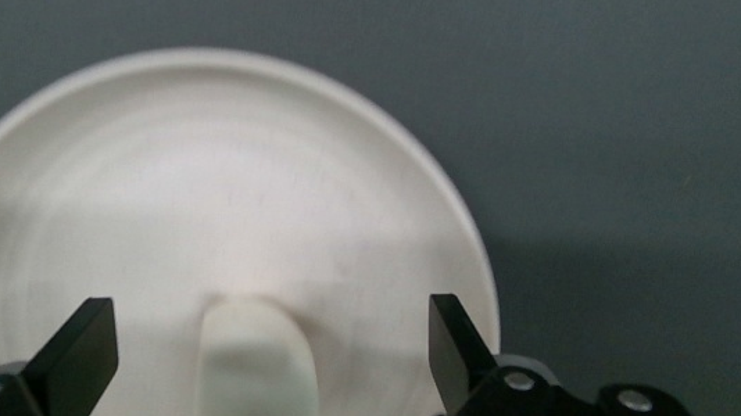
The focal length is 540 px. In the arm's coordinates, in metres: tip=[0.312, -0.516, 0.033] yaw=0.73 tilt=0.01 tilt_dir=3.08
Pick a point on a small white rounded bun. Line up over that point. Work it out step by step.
Small white rounded bun: pixel (258, 372)
Going straight down, the gripper lands at: (281, 284)
Error right in the picture ≈ -0.009 m
Error up in the picture ≈ -0.032 m
Picture right, in the arm's axes = (cos(yaw), sin(yaw)) = (cos(0.73), sin(0.73)) = (0.745, 0.667)
Picture up, in the arm's axes = (-sin(yaw), cos(yaw)) = (-0.667, 0.745)
Move = error right * picture right + error up * picture up = -0.009 * (0.745, 0.667) + (-0.032) * (-0.667, 0.745) = (0.015, -0.030) m
Target = tip + move = (0.312, -0.516) + (0.015, -0.030) = (0.327, -0.546) m
Length of the move = sqrt(0.015^2 + (-0.030)^2) = 0.034 m
Lined up already (within 0.02 m)? 0.034 >= 0.02, so no
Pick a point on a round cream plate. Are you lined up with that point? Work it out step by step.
Round cream plate: pixel (139, 192)
Going straight down, the gripper lands at: (281, 284)
Error right in the picture ≈ -0.051 m
Error up in the picture ≈ 0.036 m
Picture right, in the arm's axes = (cos(yaw), sin(yaw)) = (cos(0.73), sin(0.73)) = (0.745, 0.667)
Picture up, in the arm's axes = (-sin(yaw), cos(yaw)) = (-0.667, 0.745)
Move = error right * picture right + error up * picture up = -0.051 * (0.745, 0.667) + 0.036 * (-0.667, 0.745) = (-0.062, -0.007) m
Target = tip + move = (0.312, -0.516) + (-0.062, -0.007) = (0.250, -0.523) m
Length of the move = sqrt((-0.062)^2 + (-0.007)^2) = 0.062 m
Lined up (within 0.02 m)? 0.062 >= 0.02, so no
